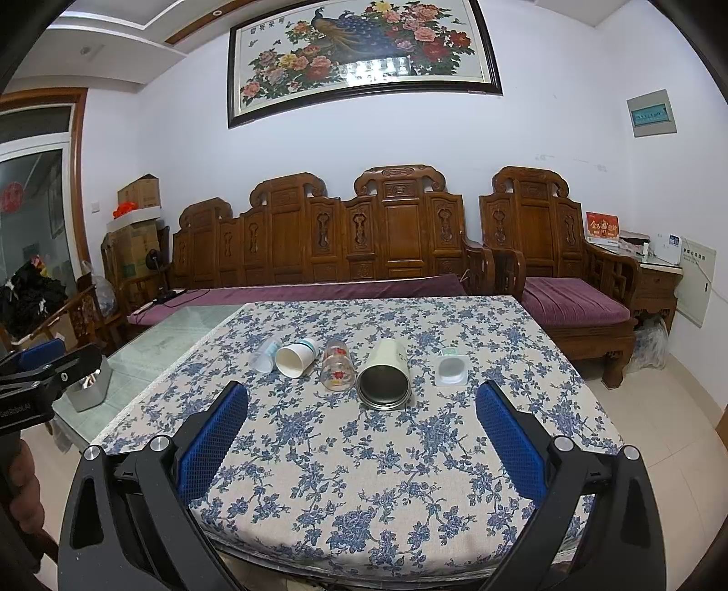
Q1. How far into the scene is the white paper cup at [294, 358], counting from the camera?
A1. ~55.1 centimetres

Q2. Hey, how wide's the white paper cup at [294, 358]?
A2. ~6.3 centimetres

